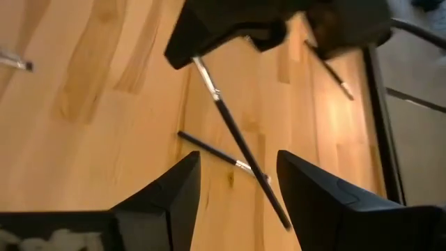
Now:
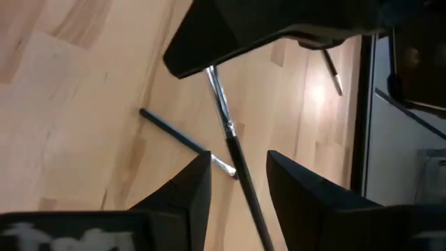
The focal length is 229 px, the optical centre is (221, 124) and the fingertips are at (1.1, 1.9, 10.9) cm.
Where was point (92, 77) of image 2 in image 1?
[142, 113]
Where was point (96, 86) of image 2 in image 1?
[145, 119]
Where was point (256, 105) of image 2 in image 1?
[272, 119]
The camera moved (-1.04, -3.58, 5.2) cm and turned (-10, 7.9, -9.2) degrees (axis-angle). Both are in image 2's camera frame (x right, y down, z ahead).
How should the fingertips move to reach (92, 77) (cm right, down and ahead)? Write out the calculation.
In image 1: (142, 113)
Lens distortion: small
Corrected for the turn = (142, 113) rotated by (10, -7.9, 9.2) degrees = (108, 54)
Parallax in y = 54 − 77 = -23 px
Pixels from centre = 54 − 124 = -70 px
Depth = (focal length × move down − pixels from centre × move ahead) / parallax = (229 × (-3.58) − (-70) × 5.2) / (-23) = (-819.82 − (-364)) / (-23) = -455.82 / (-23) = 19.8 cm
Right of the camera ≈ -11.3 cm
Down from the camera ≈ -4.1 cm
Offset = (right, down, depth) − fingertips = (-11.3, -4.1, 19.8) − (1.1, 1.9, 10.9) = (-12.4, -6.0, 8.9) cm
Is that point where the fingertips would close? no
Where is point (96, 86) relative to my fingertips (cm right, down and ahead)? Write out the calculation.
In image 1: (145, 119)
Lens distortion: small
Corrected for the turn = (145, 119) rotated by (10, -7.9, 9.2) degrees = (111, 61)
Parallax in y = 61 − 86 = -25 px
Pixels from centre = 61 − 124 = -63 px
Depth = (focal length × move down − pixels from centre × move ahead) / parallax = (229 × (-3.58) − (-63) × 5.2) / (-25) = (-819.82 − (-327.6)) / (-25) = -492.22 / (-25) = 19.7 cm
Right of the camera = (x − centre x) × depth / focal length = (96 − 221) × 19.7 / 229 = -10.8 cm
Down from the camera = (y − centre y) × depth / focal length = (86 − 124) × 19.7 / 229 = -3.3 cm
Offset = (right, down, depth) − fingertips = (-10.8, -3.3, 19.7) − (1.1, 1.9, 10.9) = (-11.9, -5.2, 8.8) cm
Is that point where the fingertips would close? no
